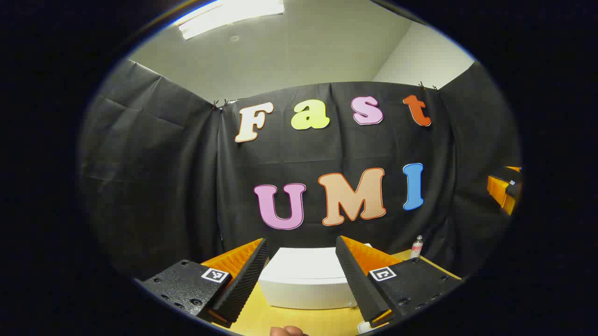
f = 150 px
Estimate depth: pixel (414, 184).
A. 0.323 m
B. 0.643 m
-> B
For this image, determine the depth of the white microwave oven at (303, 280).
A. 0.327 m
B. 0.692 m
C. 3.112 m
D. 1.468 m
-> A
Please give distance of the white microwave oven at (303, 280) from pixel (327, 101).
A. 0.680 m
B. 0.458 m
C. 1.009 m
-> C
